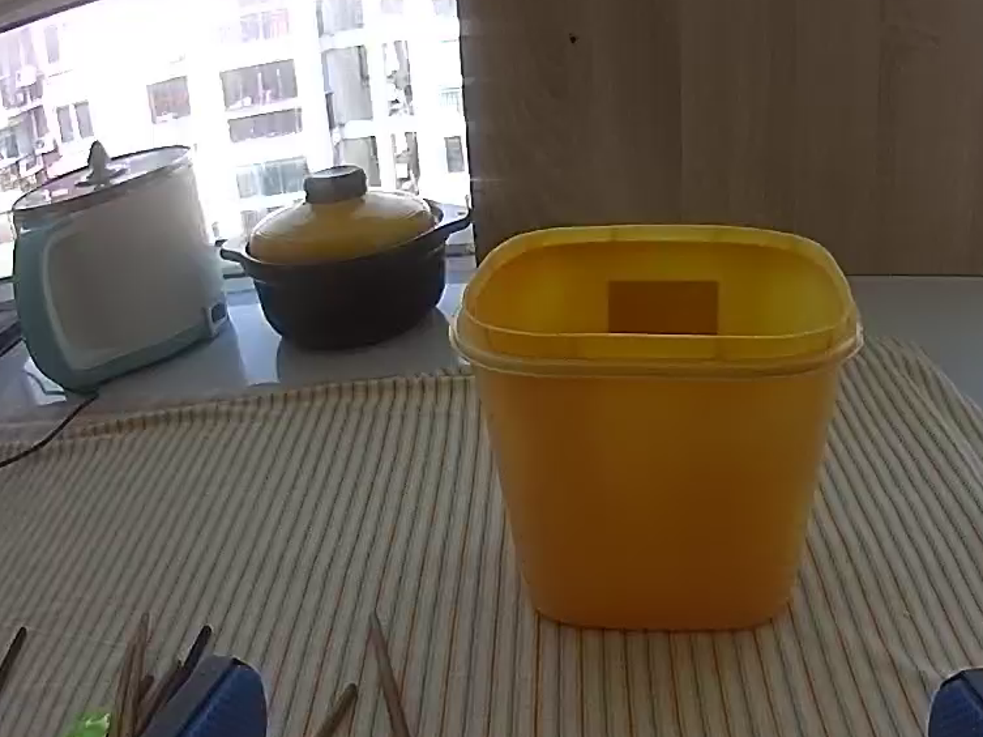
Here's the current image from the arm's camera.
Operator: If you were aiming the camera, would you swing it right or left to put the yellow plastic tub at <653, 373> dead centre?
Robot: Right
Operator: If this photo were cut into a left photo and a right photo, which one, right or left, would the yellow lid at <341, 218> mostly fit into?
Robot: Left
